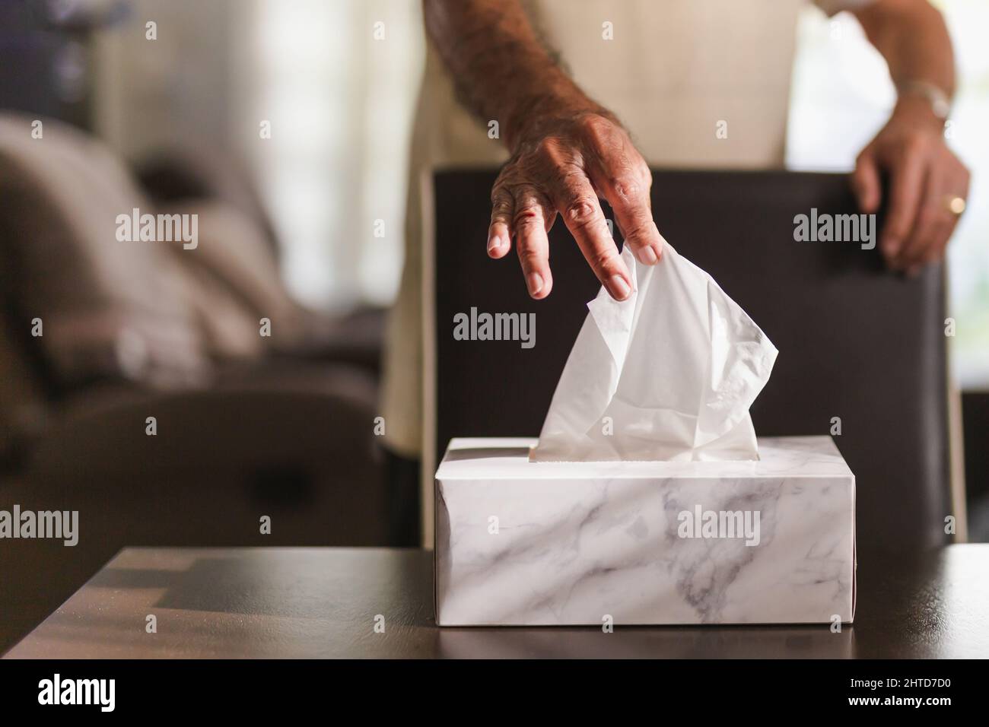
Checking: how far is the dark chair back from my camera right now? Report lengths in metres.
1.27
Of point x=666, y=40 and the tissue box at x=645, y=537, which lies nearer to the camera?
tissue box at x=645, y=537
Can you tell how far the white tissue is from the camera? Report lengths in metres.
0.93
camera to point x=905, y=1 distance pls
Report lengths in metres.
1.38
The white tissue at x=659, y=373 from the dark chair back at x=778, y=286, distance? Report lengths in metres.
0.37
Tell which is farther away: point x=567, y=578 or point x=405, y=333.
point x=405, y=333
